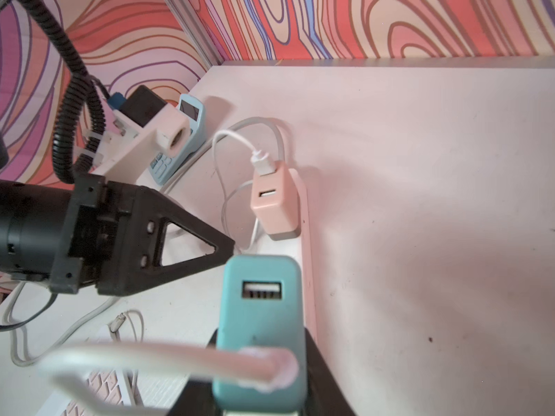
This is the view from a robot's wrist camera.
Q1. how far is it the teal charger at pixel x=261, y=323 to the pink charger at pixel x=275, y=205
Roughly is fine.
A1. 10 centimetres

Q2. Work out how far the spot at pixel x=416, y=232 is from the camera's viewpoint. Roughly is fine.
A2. 18 centimetres

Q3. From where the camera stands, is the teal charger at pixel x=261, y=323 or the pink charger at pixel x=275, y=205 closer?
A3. the teal charger

